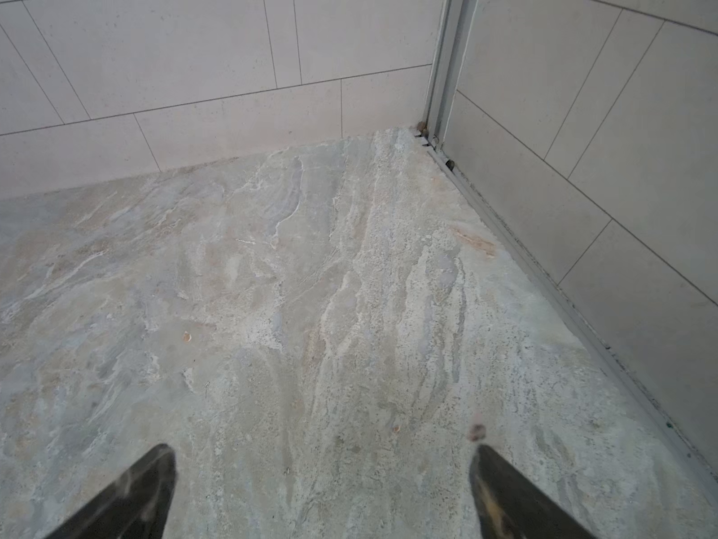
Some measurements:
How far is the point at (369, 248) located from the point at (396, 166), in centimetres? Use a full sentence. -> The actual distance between the point at (369, 248) and the point at (396, 166) is close to 16.1 centimetres.
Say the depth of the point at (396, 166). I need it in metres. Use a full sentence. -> Along the camera's viewing axis, the point at (396, 166) is 0.454 metres out.
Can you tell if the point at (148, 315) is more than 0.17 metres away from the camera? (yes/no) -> Yes
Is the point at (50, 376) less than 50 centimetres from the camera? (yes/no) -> Yes
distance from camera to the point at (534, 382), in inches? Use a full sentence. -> The depth of the point at (534, 382) is 10.2 inches.
